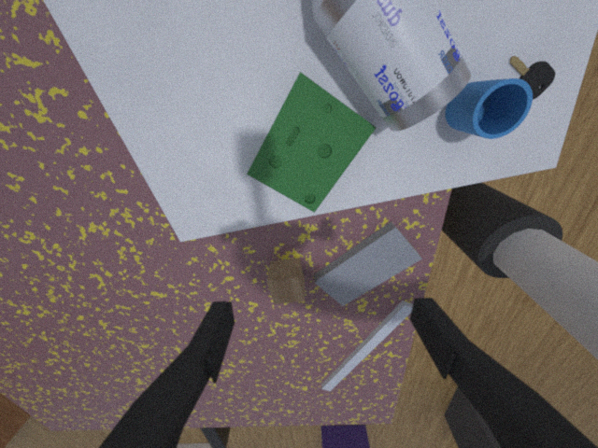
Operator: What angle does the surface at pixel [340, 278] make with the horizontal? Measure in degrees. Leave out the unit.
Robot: 0
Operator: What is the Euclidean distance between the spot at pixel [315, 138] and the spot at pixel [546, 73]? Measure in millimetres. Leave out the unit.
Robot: 204
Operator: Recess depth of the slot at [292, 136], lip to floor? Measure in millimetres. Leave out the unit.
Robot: 4
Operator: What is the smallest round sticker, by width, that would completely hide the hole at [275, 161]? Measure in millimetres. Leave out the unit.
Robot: 13
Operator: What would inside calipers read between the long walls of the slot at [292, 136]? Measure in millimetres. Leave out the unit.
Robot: 7
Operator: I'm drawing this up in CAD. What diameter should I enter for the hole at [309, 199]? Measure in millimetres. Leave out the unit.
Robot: 12
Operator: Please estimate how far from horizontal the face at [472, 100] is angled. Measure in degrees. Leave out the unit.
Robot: 90
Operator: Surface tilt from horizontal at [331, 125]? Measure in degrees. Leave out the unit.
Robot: 0
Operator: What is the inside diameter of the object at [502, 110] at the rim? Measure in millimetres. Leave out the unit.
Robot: 35
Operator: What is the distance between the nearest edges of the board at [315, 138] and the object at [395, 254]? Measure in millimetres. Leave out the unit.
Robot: 74
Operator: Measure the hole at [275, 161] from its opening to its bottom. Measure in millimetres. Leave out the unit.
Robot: 4
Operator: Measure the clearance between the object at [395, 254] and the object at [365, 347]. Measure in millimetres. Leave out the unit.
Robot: 65
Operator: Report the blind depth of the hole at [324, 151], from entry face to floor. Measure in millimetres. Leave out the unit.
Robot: 5
